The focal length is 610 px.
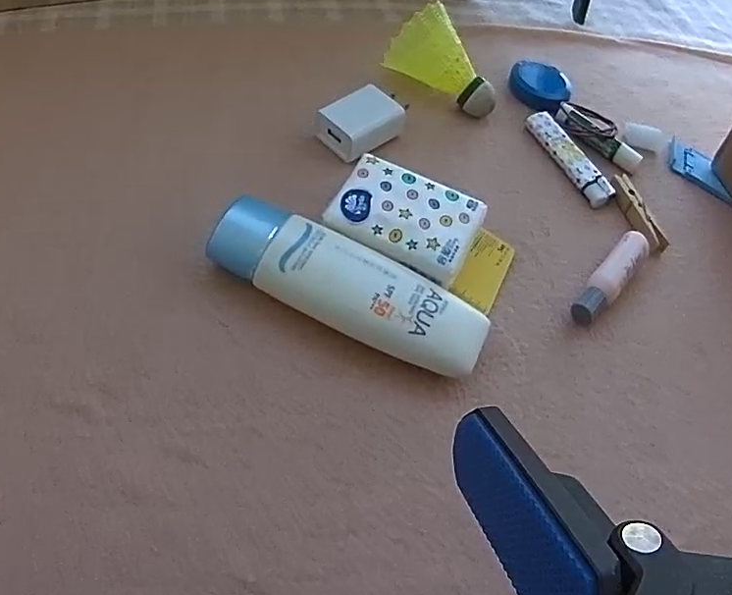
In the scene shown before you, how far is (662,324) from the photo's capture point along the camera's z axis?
0.336 m

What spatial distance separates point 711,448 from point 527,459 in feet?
0.885

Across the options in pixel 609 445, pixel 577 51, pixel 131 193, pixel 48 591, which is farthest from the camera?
pixel 577 51

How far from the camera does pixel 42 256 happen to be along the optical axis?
29.6 cm

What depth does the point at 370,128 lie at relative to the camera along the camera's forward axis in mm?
356

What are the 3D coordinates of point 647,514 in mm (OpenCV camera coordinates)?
(148, 111, 272)

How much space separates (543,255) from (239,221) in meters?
0.179

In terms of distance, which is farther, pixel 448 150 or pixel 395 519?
pixel 448 150

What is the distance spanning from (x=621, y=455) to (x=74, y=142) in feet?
1.225

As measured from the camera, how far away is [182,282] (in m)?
0.304

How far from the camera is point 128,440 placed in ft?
0.833

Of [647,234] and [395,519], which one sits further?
[647,234]

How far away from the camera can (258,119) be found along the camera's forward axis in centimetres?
37.9

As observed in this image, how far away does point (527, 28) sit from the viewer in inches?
19.04

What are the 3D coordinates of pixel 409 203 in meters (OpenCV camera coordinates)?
(0.024, -0.048, 0.316)

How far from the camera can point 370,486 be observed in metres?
0.263

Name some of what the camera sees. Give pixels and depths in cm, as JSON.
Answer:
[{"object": "white charger plug", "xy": [360, 123], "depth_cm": 35.6}, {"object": "yellow shuttlecock", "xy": [441, 55], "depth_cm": 38.6}, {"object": "white sunscreen bottle", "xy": [351, 288], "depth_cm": 28.6}, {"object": "table", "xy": [111, 542], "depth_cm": 22.8}, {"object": "star-printed tissue pack", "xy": [406, 217], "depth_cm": 31.0}]

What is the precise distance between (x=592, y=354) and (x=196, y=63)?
33.0cm
